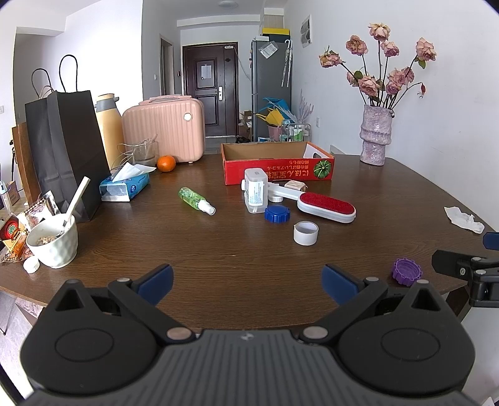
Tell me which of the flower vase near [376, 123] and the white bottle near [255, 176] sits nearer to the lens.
Pretty sure it's the white bottle.
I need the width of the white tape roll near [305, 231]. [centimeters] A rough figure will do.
Approximately 4 centimeters.
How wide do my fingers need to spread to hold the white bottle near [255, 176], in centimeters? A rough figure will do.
About 5 centimeters, judging by the image.
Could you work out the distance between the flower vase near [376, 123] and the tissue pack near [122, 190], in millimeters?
That's roughly 908 millimeters.
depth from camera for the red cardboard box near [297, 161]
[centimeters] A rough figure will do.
The camera is 64 centimeters from the red cardboard box near [297, 161].
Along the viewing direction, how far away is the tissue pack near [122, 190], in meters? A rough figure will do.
0.56 meters or so.
